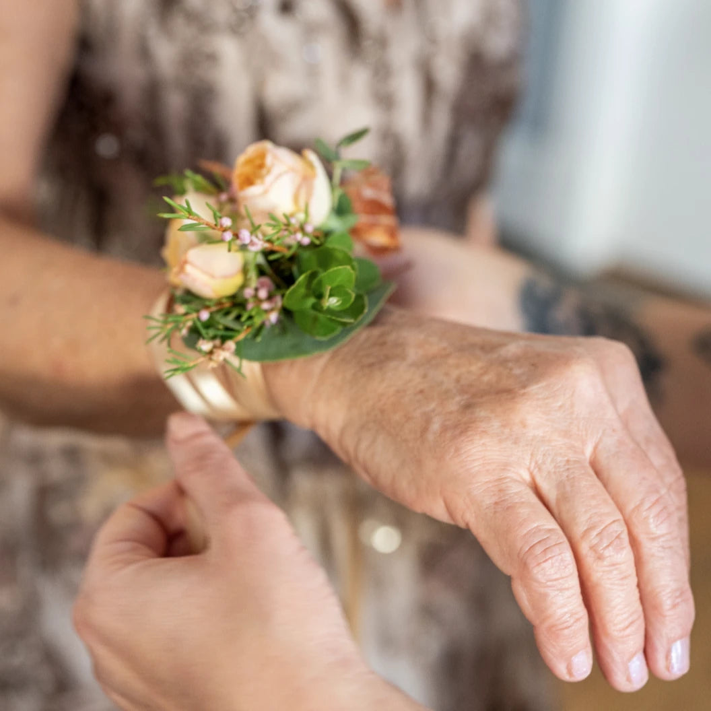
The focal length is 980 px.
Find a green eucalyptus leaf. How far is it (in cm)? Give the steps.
Position in the image: (305, 343)
Opposite edges: (195, 341), (393, 290)
Size in pixels = √((393 − 195)² + (341 − 290)²) = 204 px
Actual size ≈ 7.2 cm
Distance from the camera = focal length × actual size ÷ size in pixels = 980 × 7.2 ÷ 204 = 34.6 cm
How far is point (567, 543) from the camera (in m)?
0.308
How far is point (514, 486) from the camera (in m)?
0.312
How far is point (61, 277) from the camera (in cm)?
42.2
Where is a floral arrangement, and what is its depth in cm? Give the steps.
Position in the image: (273, 254)
Opposite edges: (149, 340), (382, 174)
Size in pixels = √((382 − 149)² + (340 − 174)²) = 286 px
Actual size ≈ 10.1 cm
Distance from the camera = focal length × actual size ÷ size in pixels = 980 × 10.1 ÷ 286 = 34.6 cm
